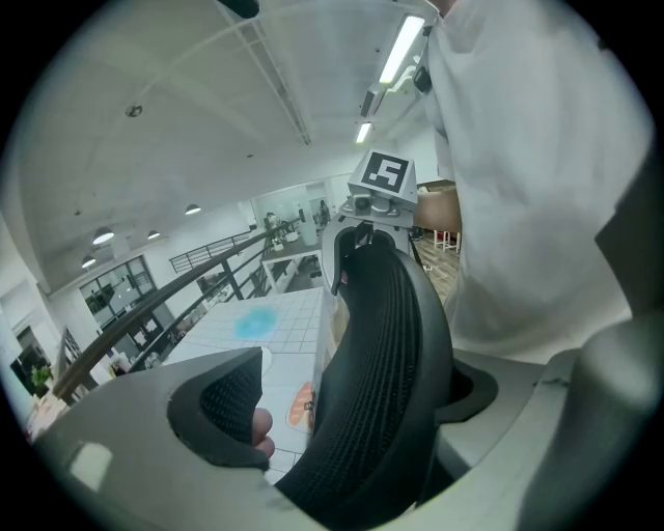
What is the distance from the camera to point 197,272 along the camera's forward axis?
1.054 metres

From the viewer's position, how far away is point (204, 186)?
416.1 centimetres

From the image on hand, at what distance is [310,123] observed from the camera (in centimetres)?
315.4

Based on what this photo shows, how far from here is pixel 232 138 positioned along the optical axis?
2.898 m

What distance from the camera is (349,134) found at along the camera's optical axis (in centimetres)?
404.6

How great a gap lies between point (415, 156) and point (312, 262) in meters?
4.154

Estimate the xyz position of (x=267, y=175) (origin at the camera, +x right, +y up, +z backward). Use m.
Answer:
(-2.395, 3.213, -4.756)

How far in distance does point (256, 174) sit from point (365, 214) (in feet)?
20.192

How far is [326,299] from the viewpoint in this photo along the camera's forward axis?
2.880 feet

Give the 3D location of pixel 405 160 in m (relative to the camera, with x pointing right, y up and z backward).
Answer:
(0.089, 0.139, -0.169)

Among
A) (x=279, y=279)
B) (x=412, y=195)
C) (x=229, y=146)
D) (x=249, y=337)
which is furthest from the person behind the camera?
(x=229, y=146)

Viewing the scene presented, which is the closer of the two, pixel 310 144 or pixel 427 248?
pixel 427 248

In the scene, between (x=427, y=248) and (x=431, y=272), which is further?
(x=427, y=248)

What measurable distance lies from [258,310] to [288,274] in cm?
227.5

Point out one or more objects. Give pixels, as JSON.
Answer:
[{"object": "backrest", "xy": [384, 352]}]

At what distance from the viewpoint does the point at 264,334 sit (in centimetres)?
61.2

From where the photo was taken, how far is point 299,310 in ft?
2.427

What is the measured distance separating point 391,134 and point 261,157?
427.9cm
